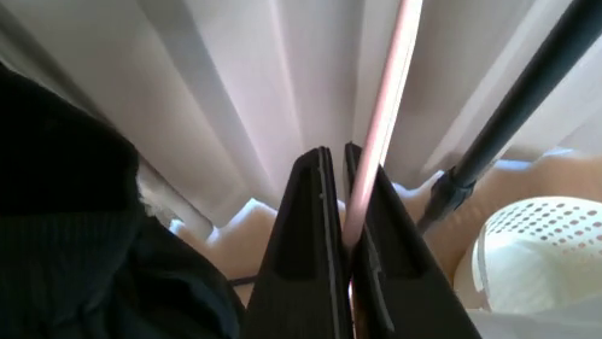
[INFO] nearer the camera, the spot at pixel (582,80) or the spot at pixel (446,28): spot at pixel (446,28)
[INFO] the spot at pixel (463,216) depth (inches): 48
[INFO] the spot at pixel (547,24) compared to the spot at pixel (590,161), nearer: spot at pixel (547,24)
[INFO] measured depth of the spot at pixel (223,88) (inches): 26
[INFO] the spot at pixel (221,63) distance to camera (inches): 24
